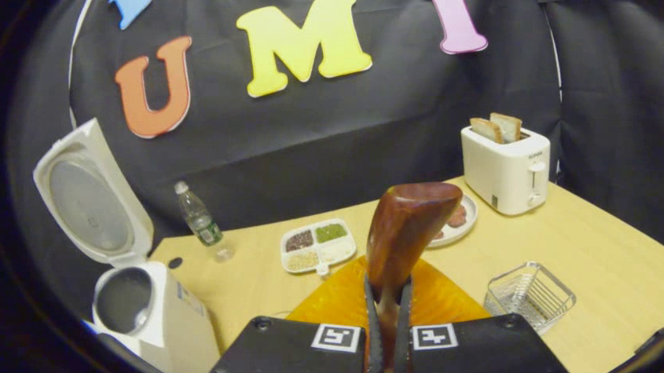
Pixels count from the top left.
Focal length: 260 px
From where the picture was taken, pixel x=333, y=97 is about 66.0 cm away.
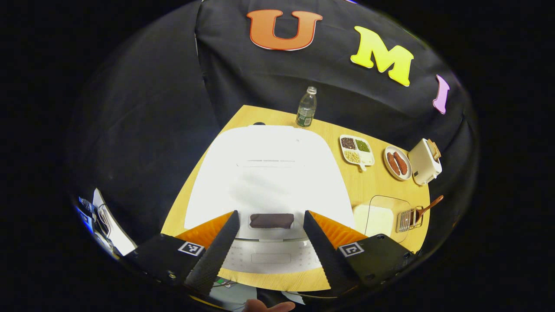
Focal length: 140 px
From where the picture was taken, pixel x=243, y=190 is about 19.3 cm away.
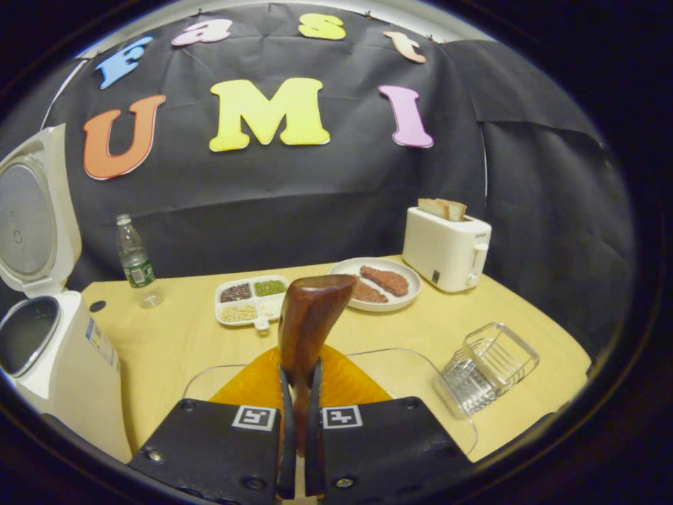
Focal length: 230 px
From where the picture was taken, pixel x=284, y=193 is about 61.0 cm away.
